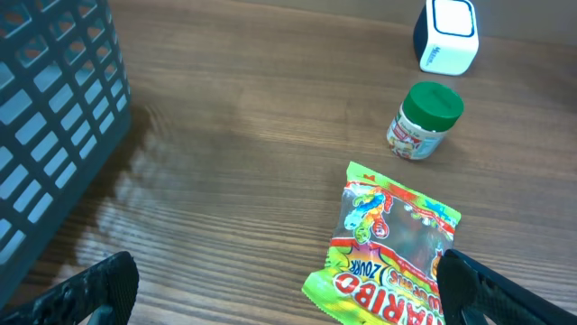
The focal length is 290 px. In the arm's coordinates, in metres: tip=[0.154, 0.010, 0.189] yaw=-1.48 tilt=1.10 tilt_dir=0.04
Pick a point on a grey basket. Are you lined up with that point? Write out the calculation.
Grey basket: pixel (65, 89)
Spot straight below the gripper: below the picture
Error right in the picture: about -0.191 m
Error up in the picture: about 0.173 m
Picture right, in the arm's axes = (cos(yaw), sin(yaw)) = (cos(-1.48), sin(-1.48)) = (0.091, -0.996)
Picture up, in the arm's axes = (-sin(yaw), cos(yaw)) = (0.996, 0.091)
Move = error right * picture right + error up * picture up = -0.191 * (0.091, -0.996) + 0.173 * (0.996, 0.091) = (0.155, 0.206) m
New position = tip + move = (0.154, 0.010) + (0.155, 0.206) = (0.309, 0.216) m
Distance to move = sqrt(0.155^2 + 0.206^2) = 0.258 m
Lined up (within 0.02 m)? 0.258 >= 0.02, so no
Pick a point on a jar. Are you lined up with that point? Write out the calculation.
Jar: pixel (431, 108)
Spot straight below the gripper: below the picture
Error right in the picture: about 0.177 m
Error up in the picture: about 0.225 m
Picture right, in the arm's axes = (cos(yaw), sin(yaw)) = (cos(-1.48), sin(-1.48)) = (0.091, -0.996)
Picture up, in the arm's axes = (-sin(yaw), cos(yaw)) = (0.996, 0.091)
Move = error right * picture right + error up * picture up = 0.177 * (0.091, -0.996) + 0.225 * (0.996, 0.091) = (0.240, -0.156) m
New position = tip + move = (0.154, 0.010) + (0.240, -0.156) = (0.394, -0.146) m
Distance to move = sqrt(0.240^2 + (-0.156)^2) = 0.286 m
Lined up (within 0.02 m)? 0.286 >= 0.02, so no
